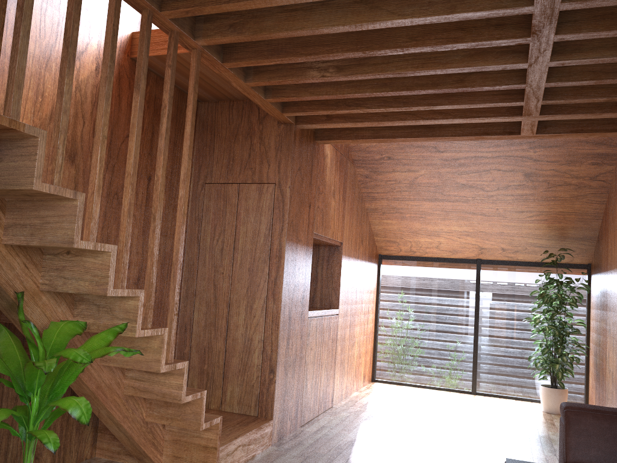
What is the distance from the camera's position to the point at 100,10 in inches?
125

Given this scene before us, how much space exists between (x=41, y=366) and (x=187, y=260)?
2409 mm

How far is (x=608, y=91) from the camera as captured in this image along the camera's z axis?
9.96ft

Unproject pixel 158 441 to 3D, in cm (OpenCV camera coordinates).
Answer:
(-91, 119, 306)

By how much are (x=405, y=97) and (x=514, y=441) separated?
283cm

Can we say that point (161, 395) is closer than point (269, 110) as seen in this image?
Yes

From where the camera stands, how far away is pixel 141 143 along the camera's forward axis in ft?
11.7

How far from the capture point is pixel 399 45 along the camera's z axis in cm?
259

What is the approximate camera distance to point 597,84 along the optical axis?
3.06 metres

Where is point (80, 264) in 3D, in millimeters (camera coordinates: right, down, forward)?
(-970, 124, 2187)

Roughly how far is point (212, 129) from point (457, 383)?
4.10m

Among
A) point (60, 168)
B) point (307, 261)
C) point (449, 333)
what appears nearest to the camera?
point (60, 168)

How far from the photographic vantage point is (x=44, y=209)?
2.02 metres

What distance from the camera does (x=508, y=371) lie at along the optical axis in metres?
6.06

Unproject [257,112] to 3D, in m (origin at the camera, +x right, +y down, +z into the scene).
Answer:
(-0.45, -0.92, 4.03)

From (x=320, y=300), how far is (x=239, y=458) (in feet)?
6.99

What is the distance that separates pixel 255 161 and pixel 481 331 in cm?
364

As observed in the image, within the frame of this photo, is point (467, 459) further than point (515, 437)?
No

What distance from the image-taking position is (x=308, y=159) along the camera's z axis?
4.22 m

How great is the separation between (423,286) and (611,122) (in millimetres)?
3237

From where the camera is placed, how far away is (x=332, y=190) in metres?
4.83

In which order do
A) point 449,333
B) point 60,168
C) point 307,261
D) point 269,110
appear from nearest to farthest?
1. point 60,168
2. point 269,110
3. point 307,261
4. point 449,333

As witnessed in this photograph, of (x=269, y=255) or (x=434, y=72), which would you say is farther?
(x=269, y=255)
